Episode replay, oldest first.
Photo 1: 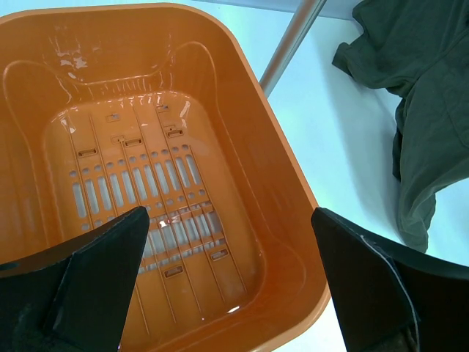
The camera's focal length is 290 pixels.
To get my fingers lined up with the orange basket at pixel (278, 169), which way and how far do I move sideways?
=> Right by 1.9 inches
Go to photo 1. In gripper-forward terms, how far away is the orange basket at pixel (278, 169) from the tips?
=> Around 5.2 inches
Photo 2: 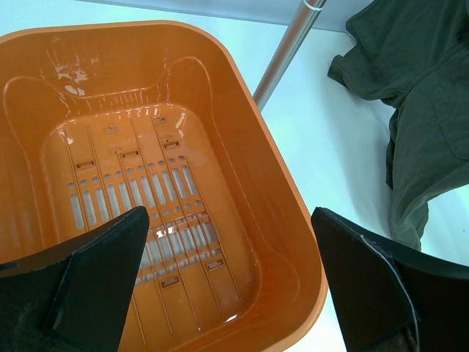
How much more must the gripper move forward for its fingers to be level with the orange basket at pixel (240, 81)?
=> Around 9.0 inches
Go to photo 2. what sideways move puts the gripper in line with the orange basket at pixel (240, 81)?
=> Right by 0.2 inches
